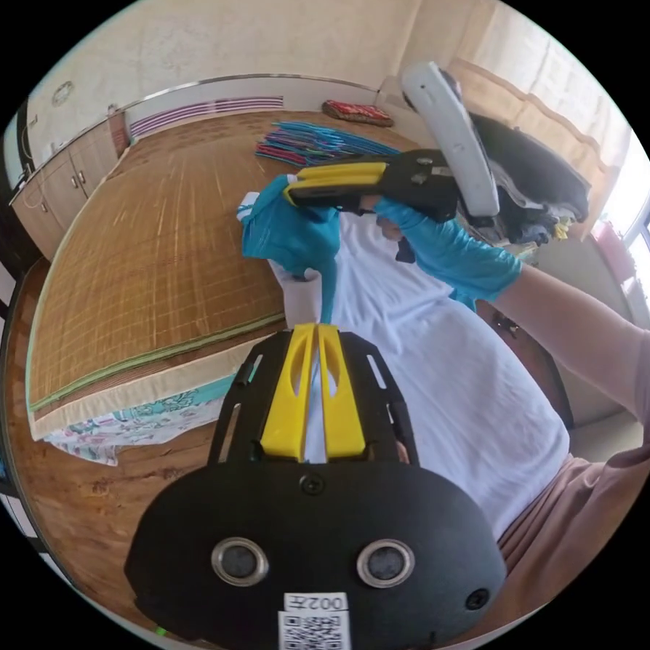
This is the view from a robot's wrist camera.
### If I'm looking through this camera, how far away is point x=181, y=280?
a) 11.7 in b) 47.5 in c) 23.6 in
a)

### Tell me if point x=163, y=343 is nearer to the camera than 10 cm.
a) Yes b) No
b)

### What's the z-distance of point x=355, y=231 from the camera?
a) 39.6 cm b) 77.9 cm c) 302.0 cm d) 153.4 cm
a)

